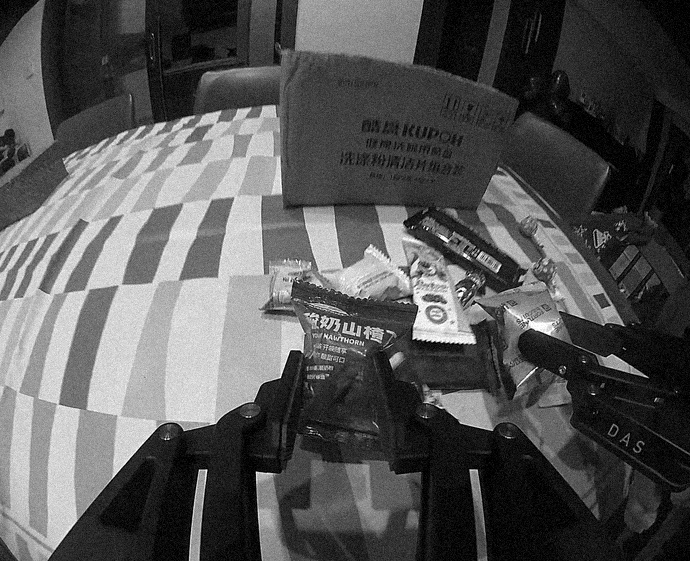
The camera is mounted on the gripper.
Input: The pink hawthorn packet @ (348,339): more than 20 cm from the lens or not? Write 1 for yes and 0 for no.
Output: 0
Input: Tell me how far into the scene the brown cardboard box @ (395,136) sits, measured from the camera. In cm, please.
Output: Around 22.4 cm
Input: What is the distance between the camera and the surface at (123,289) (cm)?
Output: Around 17.9 cm
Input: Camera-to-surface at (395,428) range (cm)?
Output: Around 6.9 cm
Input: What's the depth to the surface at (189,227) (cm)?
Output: Around 23.6 cm
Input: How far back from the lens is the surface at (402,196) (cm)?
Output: Around 28.0 cm
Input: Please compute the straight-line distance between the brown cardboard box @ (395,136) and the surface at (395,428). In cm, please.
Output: Around 23.3 cm
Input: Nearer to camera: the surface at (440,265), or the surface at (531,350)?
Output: The surface at (531,350)
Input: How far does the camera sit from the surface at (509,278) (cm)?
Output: Around 21.9 cm
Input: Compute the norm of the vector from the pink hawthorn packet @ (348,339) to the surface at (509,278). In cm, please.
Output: Around 18.6 cm
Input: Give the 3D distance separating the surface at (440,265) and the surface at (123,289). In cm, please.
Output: Around 26.4 cm
